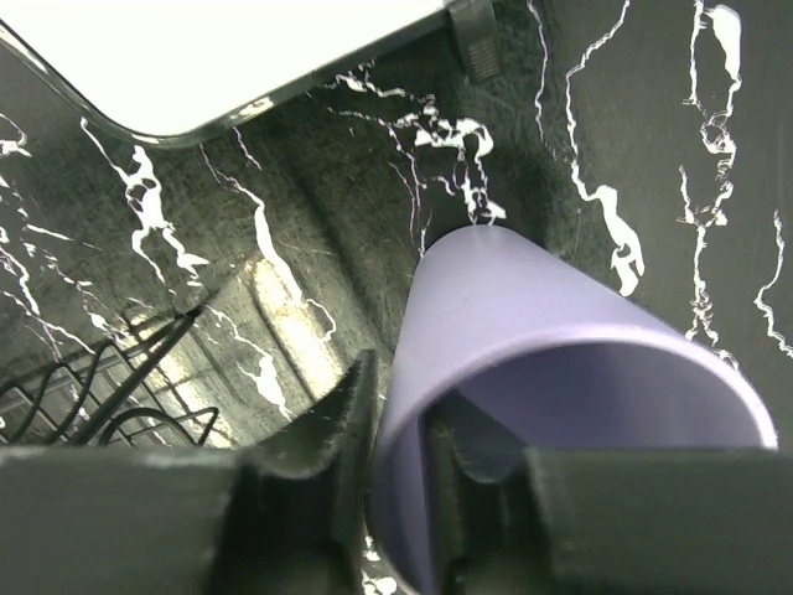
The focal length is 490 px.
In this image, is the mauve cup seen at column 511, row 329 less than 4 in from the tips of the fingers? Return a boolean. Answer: True
